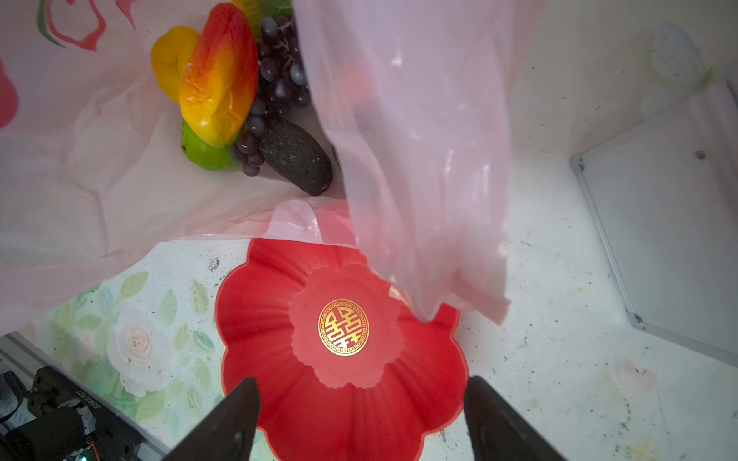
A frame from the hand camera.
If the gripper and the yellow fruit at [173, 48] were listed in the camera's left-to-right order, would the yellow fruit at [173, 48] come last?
no
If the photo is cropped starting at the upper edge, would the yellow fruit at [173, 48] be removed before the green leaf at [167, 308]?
yes
